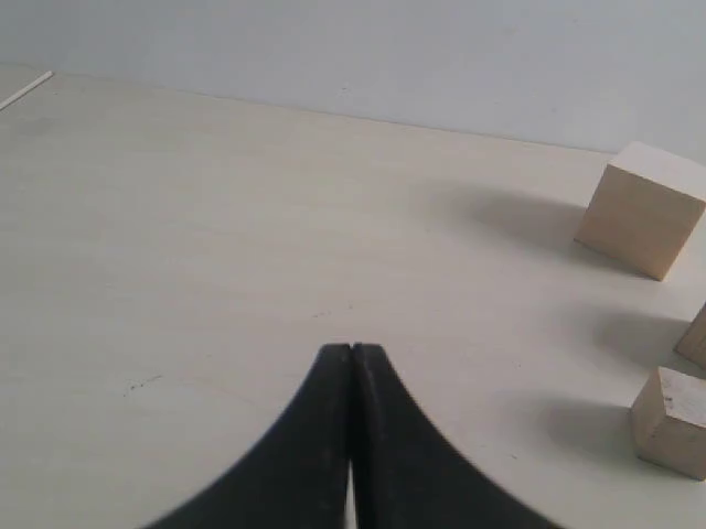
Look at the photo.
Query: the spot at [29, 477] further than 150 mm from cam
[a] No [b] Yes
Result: [b]
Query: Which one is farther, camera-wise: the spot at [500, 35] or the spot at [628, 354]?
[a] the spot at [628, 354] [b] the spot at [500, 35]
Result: [b]
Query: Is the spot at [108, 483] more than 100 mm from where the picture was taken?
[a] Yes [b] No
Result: [a]
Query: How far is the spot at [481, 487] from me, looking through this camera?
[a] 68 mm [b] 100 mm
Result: [a]
